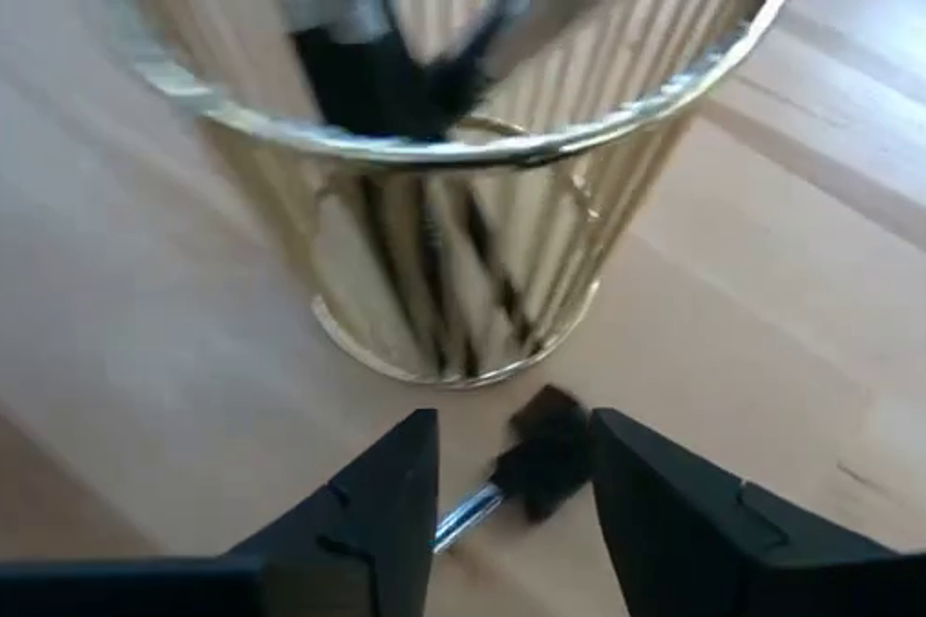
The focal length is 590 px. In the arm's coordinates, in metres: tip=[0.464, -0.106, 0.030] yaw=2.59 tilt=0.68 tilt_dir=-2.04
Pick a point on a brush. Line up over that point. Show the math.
Brush: at (539, 475)
Spot straight below the gripper: (524, 450)
Offset right in the picture ≈ 0.003 m
Offset up in the picture ≈ -0.006 m
Picture right, in the arm's axes = (cos(yaw), sin(yaw)) = (cos(2.59), sin(2.59)) = (-0.852, 0.524)
Picture up, in the arm's axes = (-sin(yaw), cos(yaw)) = (-0.524, -0.852)
Move = offset right × picture right + offset up × picture up = 0.003 × (-0.852, 0.524) + (-0.006) × (-0.524, -0.852) = (0.001, 0.007) m
Target = tip + move = (0.464, -0.106) + (0.001, 0.007) = (0.465, -0.099) m
Length of the move = √(0.001² + 0.007²) = 0.007 m
Lined up before the move (within 0.02 m)? 0.007 < 0.02, so yes
